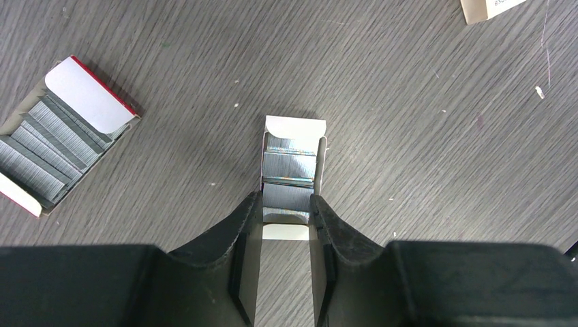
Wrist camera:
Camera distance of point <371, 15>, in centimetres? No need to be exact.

14 cm

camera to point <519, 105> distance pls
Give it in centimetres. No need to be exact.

16 cm

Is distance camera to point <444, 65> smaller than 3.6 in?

no

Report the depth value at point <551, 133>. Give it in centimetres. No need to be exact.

17 cm

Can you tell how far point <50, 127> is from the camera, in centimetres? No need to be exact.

14 cm

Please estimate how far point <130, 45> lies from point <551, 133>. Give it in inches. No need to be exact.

9 in

